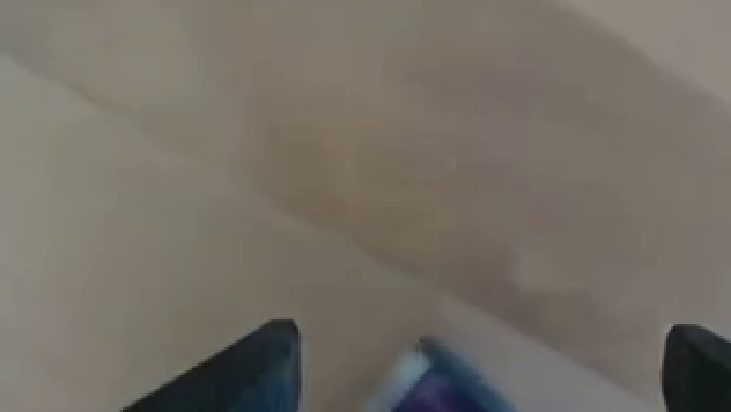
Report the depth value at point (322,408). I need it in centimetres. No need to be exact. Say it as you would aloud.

Twelve centimetres.

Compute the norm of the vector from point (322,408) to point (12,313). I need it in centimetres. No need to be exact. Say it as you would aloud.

Five centimetres.

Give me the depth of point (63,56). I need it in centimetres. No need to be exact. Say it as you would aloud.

Twelve centimetres.

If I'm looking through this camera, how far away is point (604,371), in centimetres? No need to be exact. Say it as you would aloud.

Twelve centimetres.

